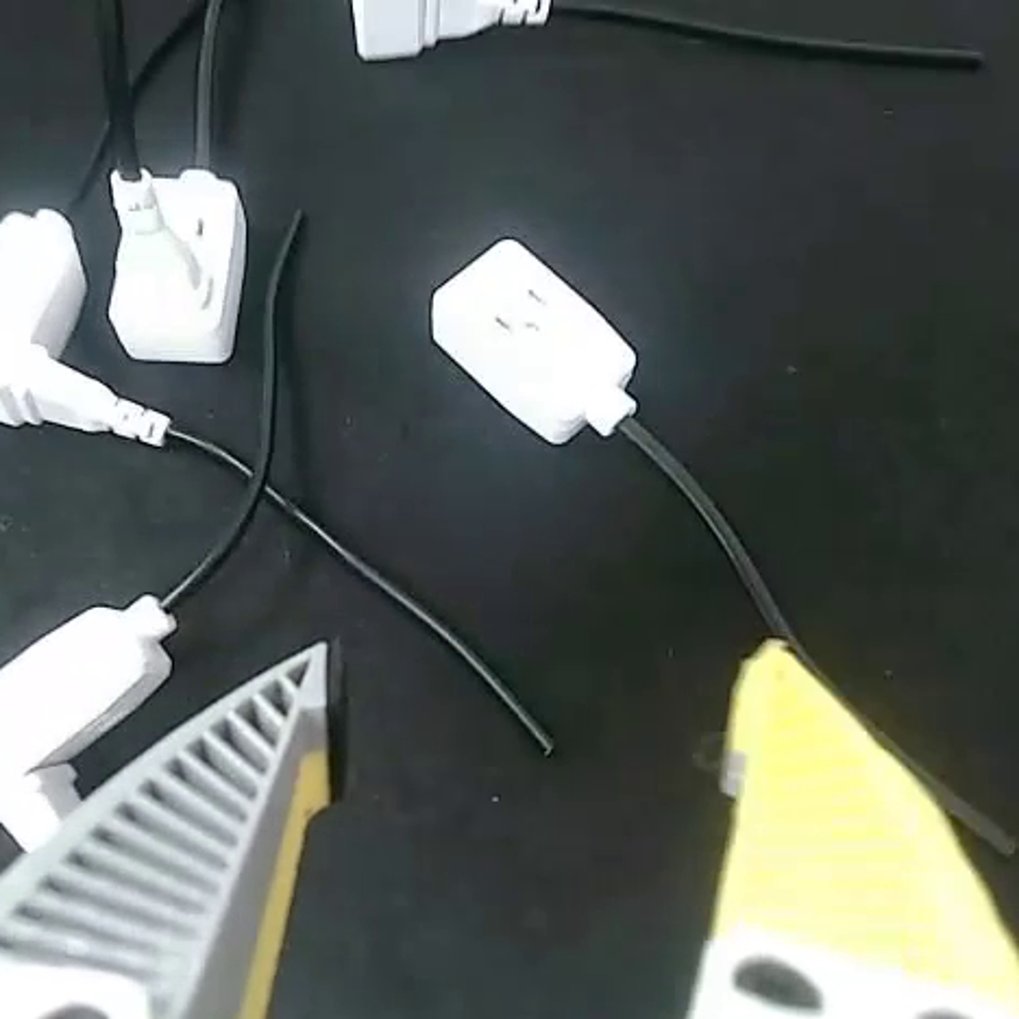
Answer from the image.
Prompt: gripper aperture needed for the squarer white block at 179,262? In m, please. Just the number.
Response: 0.034

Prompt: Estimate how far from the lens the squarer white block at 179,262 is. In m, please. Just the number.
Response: 0.255

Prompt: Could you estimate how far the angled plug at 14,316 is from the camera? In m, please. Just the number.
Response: 0.248

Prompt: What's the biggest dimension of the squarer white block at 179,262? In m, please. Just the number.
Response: 0.053

